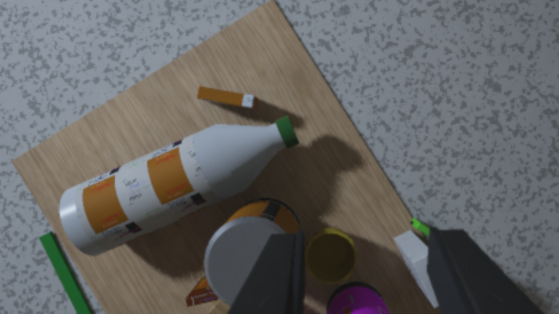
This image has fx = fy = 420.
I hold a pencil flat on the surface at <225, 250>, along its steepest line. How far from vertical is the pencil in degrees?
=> 90
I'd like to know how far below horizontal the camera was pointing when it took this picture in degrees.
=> 85
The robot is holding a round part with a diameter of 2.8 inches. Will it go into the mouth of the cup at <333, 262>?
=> no
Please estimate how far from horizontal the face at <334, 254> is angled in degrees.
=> 0
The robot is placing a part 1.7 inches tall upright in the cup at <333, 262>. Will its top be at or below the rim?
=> no
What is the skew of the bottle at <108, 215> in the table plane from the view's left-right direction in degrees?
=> 24
